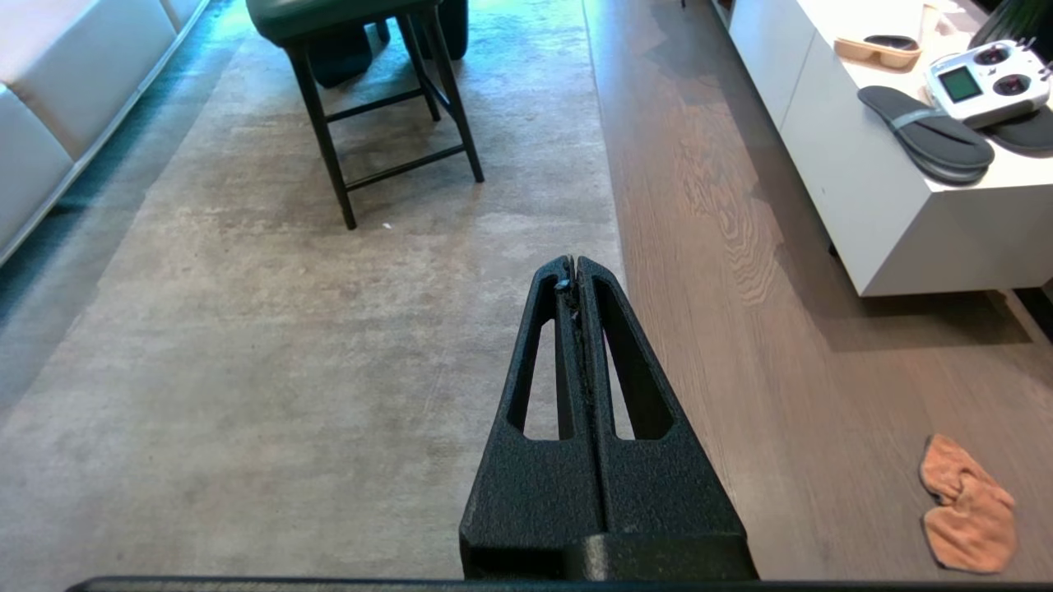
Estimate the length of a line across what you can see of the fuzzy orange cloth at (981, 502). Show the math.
Physical size ~ 14.3 cm
Opposite edges: (940, 505), (1014, 500)
Size in pixels = sqrt((1014 - 940)**2 + (505 - 500)**2) = 74 px
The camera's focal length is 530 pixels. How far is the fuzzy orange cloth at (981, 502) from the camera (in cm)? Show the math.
Depth = focal length * physical size / size in pixels = 530 * 14.3 / 74 = 102.4 cm
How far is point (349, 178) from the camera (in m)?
1.619
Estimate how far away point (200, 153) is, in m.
1.765
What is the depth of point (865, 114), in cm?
106.5
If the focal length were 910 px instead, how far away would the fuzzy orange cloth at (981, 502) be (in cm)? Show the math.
Depth = focal length * physical size / size in pixels = 910 * 14.3 / 74 = 175.9 cm
